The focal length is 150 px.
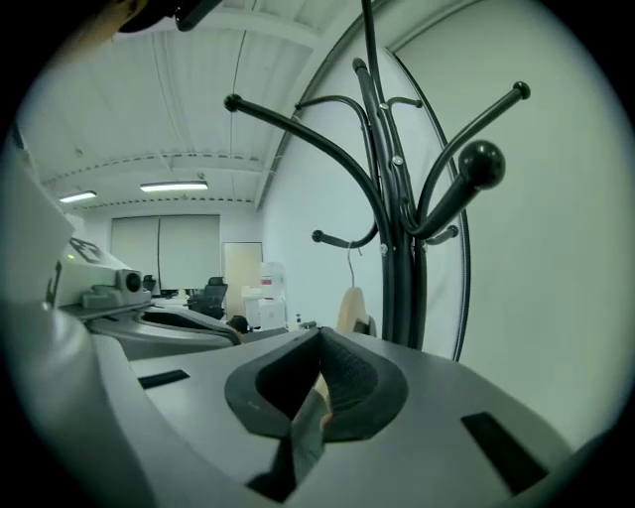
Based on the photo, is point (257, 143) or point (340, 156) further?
point (257, 143)

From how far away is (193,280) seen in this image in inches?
120.41

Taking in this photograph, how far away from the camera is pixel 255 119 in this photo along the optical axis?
1.298m

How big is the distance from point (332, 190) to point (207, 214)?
151.00 inches

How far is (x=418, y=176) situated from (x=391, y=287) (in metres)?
0.385

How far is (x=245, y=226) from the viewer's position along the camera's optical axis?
356.3 centimetres

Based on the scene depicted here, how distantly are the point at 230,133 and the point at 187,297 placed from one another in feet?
12.228

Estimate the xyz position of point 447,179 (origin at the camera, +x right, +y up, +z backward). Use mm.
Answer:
(375, 218, -333)

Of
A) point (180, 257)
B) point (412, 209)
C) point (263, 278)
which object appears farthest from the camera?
point (180, 257)

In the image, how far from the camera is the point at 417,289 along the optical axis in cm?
14.6

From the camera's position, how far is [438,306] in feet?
1.064

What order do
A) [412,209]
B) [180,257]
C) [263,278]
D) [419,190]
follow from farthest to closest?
[180,257], [263,278], [419,190], [412,209]

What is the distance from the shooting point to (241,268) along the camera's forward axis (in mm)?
3166

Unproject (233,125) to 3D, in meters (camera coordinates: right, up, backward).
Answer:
(-1.027, 1.531, -1.319)

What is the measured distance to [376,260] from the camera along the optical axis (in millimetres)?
523

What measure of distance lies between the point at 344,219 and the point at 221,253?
3.481 metres

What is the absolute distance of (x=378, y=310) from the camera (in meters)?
0.509

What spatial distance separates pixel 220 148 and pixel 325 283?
2.346 m

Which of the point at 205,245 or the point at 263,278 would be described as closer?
the point at 263,278

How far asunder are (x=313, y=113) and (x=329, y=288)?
55.17 inches

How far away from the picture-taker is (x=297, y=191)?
1316 mm

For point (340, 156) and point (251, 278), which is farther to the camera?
point (251, 278)

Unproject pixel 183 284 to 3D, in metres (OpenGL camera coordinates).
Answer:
(-3.389, -0.761, -2.926)
